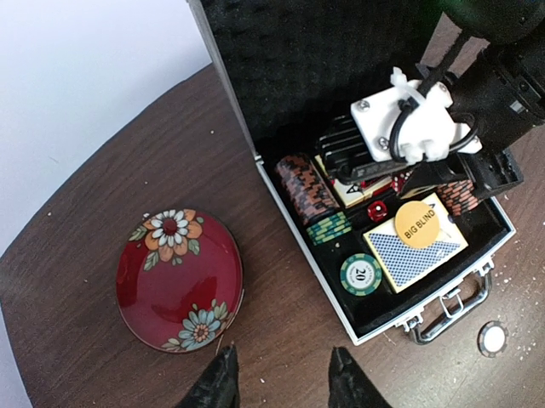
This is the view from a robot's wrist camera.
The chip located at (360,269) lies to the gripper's right.
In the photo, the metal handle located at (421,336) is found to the right of the gripper.
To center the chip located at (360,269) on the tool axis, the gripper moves 7.3 cm to the right and 6.8 cm down.
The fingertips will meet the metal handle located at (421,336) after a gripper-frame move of 13.1 cm to the right, 11.5 cm down and 10.1 cm forward.
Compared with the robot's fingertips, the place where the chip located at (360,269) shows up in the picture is higher.
